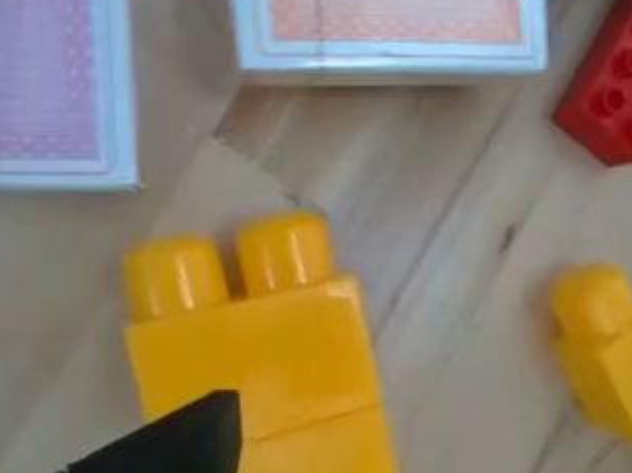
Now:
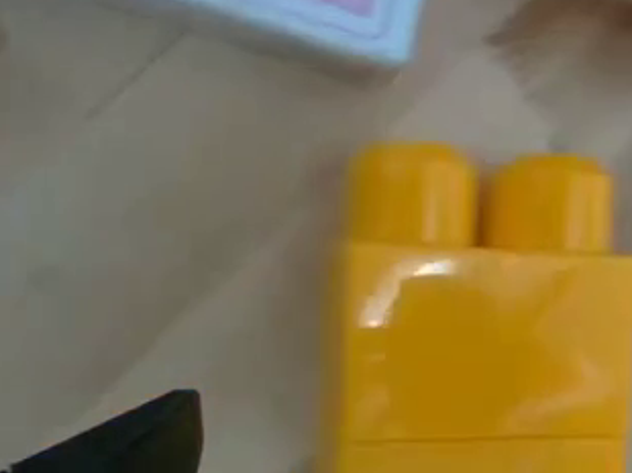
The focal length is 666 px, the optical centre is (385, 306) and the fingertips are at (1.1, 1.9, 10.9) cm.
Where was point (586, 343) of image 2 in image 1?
[326, 348]
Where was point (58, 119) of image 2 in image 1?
out of view
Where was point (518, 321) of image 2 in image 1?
[270, 346]
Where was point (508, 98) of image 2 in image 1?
[244, 171]
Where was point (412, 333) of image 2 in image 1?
[192, 377]
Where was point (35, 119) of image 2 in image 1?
out of view
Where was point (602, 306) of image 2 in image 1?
[331, 320]
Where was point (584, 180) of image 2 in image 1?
[299, 231]
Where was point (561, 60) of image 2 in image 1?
[280, 130]
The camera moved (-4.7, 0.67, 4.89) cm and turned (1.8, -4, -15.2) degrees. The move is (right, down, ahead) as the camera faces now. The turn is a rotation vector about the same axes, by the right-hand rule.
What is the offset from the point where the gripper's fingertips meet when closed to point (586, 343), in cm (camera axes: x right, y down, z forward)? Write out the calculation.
In image 1: (326, 348)
Lens distortion: small
With the camera's turn undone = (326, 348) rotated by (-1.8, 4, 15.2) degrees = (360, 358)
Parallax in x = 360 − 586 = -226 px
Pixels from centre = 360 − 385 = -25 px
Depth = (focal length × move right − pixels from centre × move ahead) / parallax = (666 × (-4.7) − (-25) × 4.89) / (-226) = (-3130.2 − (-122.25)) / (-226) = -3007.95 / (-226) = 13.3 cm
Right of the camera = (x − centre x) × depth / focal length = (586 − 385) × 13.3 / 666 = 4.0 cm
Down from the camera = (y − centre y) × depth / focal length = (343 − 306) × 13.3 / 666 = 0.7 cm
From the fingertips = (right, down, depth) − fingertips = (4.0, 0.7, 13.3) − (1.1, 1.9, 10.9) = (2.9, -1.2, 2.4) cm
Would closing now pinch that exact spot? no
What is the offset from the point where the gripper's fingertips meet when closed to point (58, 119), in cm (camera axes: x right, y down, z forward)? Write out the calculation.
In image 1: out of view, so can't triangulate
Depth by eye ≈ 13.5 cm
Right of the camera = (x − centre x) × depth / focal length = (58 − 385) × 13.5 / 666 = -6.6 cm
Down from the camera = (y − centre y) × depth / focal length = (119 − 306) × 13.5 / 666 = -3.8 cm
From the fingertips = (right, down, depth) − fingertips = (-6.6, -3.8, 13.5) − (1.1, 1.9, 10.9) = (-7.7, -5.7, 2.6) cm
Would closing now pinch that exact spot? no
